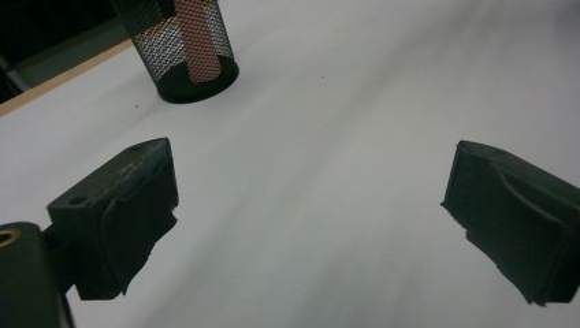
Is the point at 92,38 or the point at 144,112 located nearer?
the point at 144,112

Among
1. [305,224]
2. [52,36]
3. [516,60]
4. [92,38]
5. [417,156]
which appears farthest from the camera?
[92,38]

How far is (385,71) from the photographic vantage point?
26.1 cm

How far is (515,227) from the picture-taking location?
6.6 centimetres

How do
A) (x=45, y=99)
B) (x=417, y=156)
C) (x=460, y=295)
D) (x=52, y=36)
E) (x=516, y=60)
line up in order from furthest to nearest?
1. (x=52, y=36)
2. (x=45, y=99)
3. (x=516, y=60)
4. (x=417, y=156)
5. (x=460, y=295)

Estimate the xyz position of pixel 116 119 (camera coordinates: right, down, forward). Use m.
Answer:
(-0.162, -0.042, 0.275)

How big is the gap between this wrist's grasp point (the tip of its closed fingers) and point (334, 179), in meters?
0.08

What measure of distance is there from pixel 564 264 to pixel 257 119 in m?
0.21

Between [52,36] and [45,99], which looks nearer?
[45,99]

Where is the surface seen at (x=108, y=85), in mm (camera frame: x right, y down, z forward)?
(-203, -88, 330)

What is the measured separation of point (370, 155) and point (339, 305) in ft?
0.32

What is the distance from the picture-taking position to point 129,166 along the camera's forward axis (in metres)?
0.08

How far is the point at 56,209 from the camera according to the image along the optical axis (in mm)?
63

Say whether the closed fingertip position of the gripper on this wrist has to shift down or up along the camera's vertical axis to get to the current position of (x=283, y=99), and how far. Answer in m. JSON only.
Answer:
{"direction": "up", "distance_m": 0.058}

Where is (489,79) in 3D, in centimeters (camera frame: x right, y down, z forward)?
(15.6, -6.6, 23.1)

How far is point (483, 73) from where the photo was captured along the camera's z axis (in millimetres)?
239

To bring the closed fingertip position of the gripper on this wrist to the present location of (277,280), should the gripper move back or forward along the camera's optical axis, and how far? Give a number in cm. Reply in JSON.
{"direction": "forward", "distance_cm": 3.4}

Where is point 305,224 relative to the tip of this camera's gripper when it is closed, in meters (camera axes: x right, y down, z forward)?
(-0.001, 0.032, 0.053)

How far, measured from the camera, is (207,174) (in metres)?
0.20

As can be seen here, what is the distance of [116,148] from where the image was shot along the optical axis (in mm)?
243

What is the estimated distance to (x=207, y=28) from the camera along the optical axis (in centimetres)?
24.7

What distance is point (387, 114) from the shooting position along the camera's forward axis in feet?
0.72

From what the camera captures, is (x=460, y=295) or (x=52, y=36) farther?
(x=52, y=36)

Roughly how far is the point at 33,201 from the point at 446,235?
27.1 cm

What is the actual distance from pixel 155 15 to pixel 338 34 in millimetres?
188

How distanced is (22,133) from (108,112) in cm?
8.6

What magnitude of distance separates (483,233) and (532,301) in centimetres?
1.7
